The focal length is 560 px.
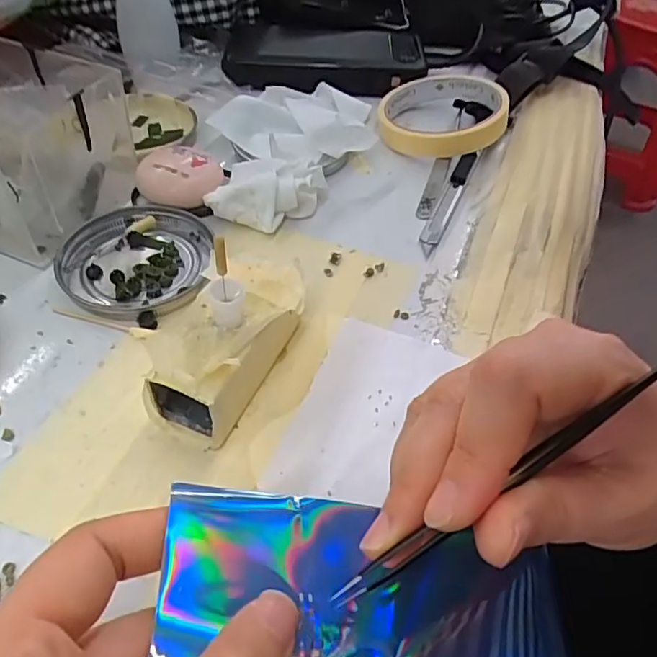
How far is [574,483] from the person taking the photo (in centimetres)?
15.5

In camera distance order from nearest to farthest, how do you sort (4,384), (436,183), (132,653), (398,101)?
(132,653) < (4,384) < (436,183) < (398,101)

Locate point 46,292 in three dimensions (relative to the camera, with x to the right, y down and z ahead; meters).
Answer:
(-0.140, -0.018, 0.277)

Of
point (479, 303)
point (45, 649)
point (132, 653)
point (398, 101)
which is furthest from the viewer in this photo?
point (398, 101)

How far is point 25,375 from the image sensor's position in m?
0.246

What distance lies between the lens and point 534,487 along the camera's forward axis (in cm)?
14.6

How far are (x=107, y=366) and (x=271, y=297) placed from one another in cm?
8.2

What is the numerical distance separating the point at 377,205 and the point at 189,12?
23.6 centimetres

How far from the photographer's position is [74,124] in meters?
0.272

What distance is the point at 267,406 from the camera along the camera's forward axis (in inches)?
9.41

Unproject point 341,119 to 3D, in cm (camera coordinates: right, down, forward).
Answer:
(0.9, -13.5, 35.9)

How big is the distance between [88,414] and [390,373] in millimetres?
132

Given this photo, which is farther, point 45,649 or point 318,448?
point 318,448

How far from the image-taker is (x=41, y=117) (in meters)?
0.258

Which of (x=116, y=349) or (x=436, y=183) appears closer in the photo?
(x=116, y=349)

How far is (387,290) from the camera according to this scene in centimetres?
29.4

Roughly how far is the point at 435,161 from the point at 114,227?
0.204m

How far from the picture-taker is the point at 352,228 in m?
0.330

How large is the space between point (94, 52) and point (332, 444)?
1.216 ft

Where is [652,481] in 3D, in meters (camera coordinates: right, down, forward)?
(0.095, 0.045, 0.164)

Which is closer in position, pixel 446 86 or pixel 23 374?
pixel 23 374

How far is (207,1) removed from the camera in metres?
0.431

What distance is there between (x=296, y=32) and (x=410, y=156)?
169 millimetres
